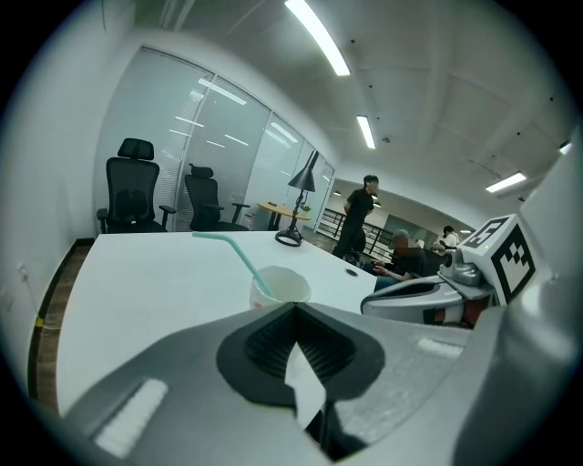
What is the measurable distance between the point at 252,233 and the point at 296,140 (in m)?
2.554

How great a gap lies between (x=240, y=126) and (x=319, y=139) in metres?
2.002

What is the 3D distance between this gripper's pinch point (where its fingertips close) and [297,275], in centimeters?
14.1

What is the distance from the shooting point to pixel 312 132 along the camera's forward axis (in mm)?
2577

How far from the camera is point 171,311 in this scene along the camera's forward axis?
6.75 inches

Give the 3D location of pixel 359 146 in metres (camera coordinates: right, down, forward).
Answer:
(1.883, -2.475, 3.226)

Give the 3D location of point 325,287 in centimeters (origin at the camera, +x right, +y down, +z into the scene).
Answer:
(10.2, 15.7, 39.6)

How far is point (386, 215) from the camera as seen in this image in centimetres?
417.5

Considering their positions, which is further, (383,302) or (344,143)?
(344,143)

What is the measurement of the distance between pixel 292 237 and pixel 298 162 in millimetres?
2453

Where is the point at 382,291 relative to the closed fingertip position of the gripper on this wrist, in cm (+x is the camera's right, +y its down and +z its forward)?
(10.4, 1.7, 3.6)

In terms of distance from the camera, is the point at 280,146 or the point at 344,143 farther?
the point at 344,143

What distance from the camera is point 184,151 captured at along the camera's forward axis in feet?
4.041

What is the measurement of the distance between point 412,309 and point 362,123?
312.6 centimetres

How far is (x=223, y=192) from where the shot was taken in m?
1.841

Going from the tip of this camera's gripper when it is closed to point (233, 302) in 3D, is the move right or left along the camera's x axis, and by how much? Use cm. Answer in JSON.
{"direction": "left", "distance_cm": 12.4}

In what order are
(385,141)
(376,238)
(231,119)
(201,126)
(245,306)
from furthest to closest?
(376,238) → (385,141) → (231,119) → (201,126) → (245,306)

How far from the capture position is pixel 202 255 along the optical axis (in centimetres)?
35.3

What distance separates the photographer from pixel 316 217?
4197mm

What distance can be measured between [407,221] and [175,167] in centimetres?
580.3

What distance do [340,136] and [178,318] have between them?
14.329ft

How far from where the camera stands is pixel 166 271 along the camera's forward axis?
244 millimetres

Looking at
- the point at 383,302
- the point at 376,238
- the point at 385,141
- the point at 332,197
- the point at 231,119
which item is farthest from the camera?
the point at 332,197

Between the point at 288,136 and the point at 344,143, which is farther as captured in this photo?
the point at 344,143

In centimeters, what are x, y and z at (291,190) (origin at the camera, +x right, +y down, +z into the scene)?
(0.3, -95.9, 285.6)

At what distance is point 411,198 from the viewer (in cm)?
301.4

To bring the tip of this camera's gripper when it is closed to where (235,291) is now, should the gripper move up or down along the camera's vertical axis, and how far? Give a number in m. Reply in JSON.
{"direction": "down", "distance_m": 0.071}
